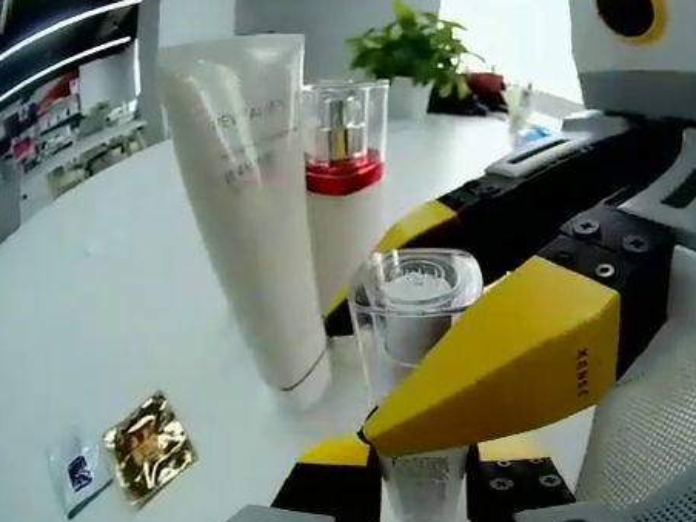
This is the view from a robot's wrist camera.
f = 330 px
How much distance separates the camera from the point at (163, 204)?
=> 17.7 inches
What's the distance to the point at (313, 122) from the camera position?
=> 5.0 inches
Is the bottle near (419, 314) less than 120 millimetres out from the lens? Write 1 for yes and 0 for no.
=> 1
